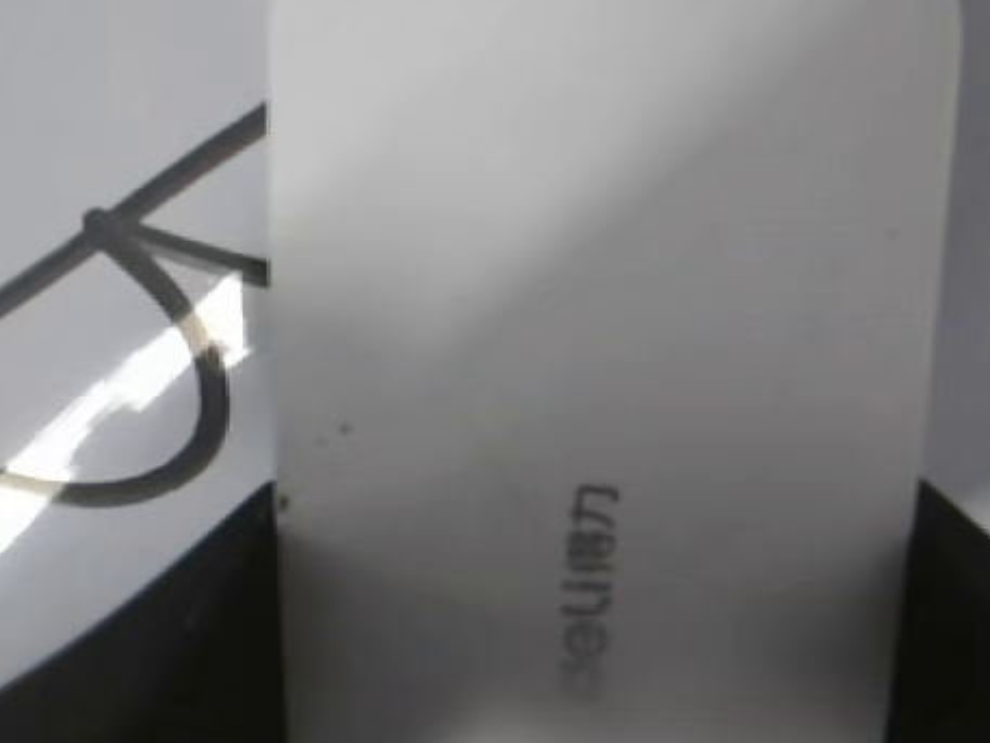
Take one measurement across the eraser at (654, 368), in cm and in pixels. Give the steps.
Actual size: about 6.1 cm
Edge pixels: (274, 368), (930, 368)
Apparent size = 930 - 274 = 656 px
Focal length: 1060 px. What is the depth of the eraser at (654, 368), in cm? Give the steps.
Distance = focal length * actual size / apparent size = 1060 * 6.1 / 656 = 9.9 cm
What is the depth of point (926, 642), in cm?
9.6
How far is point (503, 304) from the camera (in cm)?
9.7
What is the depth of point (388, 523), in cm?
10.2
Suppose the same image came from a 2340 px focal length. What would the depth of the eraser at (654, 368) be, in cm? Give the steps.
Distance = focal length * actual size / apparent size = 2340 * 6.1 / 656 = 21.8 cm
